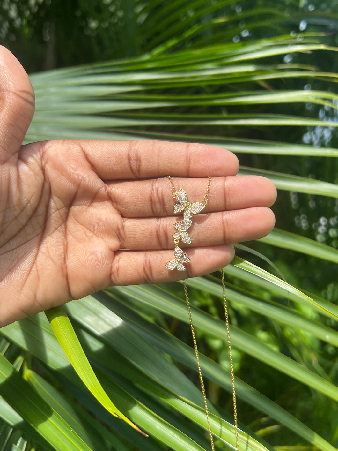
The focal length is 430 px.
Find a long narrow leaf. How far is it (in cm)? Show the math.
Location: (80, 359)
Endpoints: (49, 309), (142, 433)
Size in pixels = sqrt((142 - 49)^2 + (433 - 309)^2) = 155 px
Actual size ≈ 8.5 cm
Distance from the camera = focal length * actual size / size in pixels = 430 * 8.5 / 155 = 23.6 cm
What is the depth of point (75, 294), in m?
0.296
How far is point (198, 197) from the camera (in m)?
0.305
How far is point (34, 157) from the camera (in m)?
0.289
